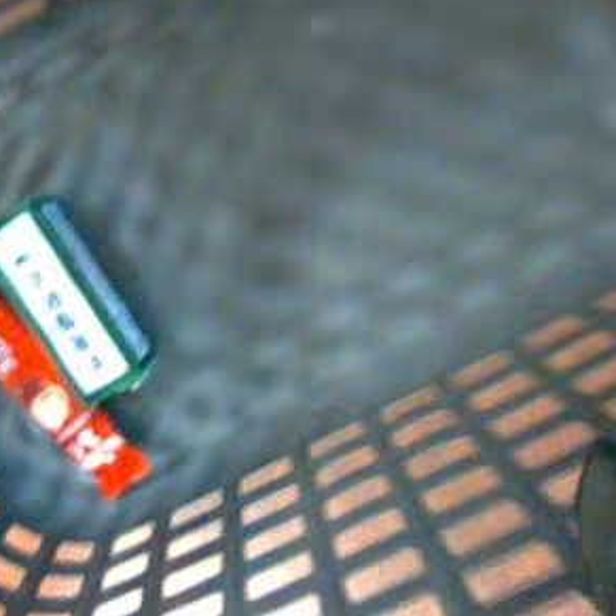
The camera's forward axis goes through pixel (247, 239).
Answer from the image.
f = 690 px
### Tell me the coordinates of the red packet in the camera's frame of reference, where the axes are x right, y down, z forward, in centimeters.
-11.0, 5.4, 32.3

